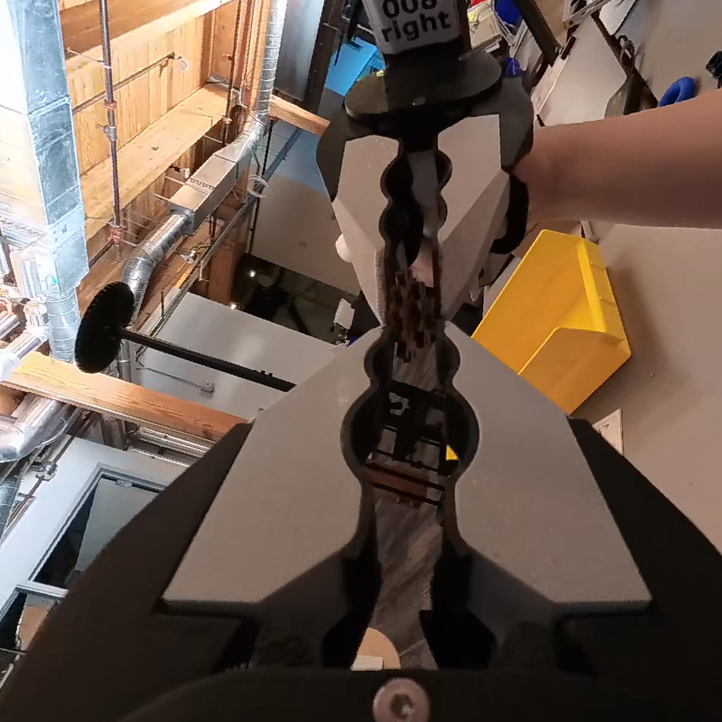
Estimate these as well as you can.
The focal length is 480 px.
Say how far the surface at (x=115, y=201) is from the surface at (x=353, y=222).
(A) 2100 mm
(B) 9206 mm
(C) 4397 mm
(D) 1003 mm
(C)
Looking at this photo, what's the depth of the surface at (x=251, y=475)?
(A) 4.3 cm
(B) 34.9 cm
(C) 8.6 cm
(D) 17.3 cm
(C)
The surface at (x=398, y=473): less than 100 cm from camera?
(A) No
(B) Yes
(A)
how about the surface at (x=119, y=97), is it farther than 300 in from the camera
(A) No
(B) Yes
(A)
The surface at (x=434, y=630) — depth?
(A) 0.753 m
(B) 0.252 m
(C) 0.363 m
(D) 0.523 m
(D)
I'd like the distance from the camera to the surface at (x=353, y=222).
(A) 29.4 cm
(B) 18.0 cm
(B)
